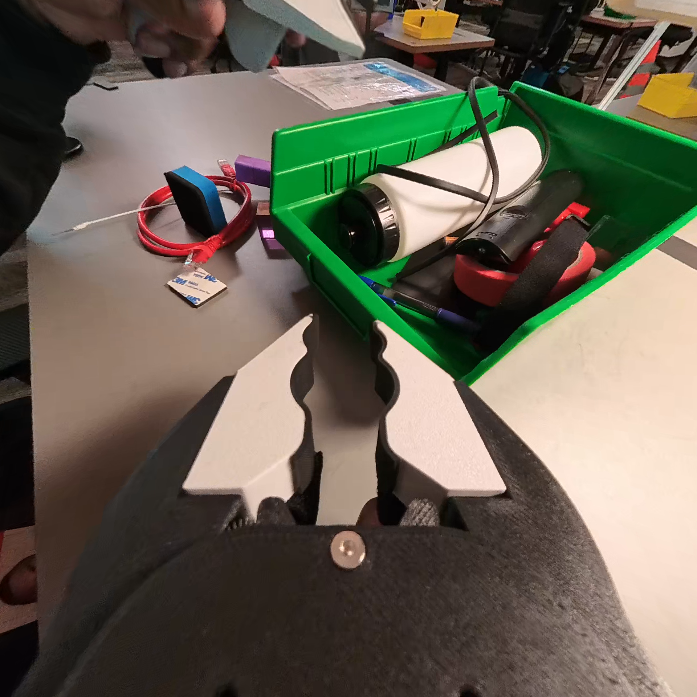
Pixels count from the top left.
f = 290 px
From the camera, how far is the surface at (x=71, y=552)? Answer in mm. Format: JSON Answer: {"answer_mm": 146}
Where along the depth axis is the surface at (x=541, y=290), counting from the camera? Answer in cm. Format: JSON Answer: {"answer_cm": 19.2}
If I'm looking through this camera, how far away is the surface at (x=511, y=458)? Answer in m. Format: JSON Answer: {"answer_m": 0.072}
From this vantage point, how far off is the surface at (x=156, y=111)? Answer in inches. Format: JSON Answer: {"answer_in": 18.5}
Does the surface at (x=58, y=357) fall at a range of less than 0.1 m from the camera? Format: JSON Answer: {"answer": false}
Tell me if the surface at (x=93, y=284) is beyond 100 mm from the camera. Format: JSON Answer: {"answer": true}
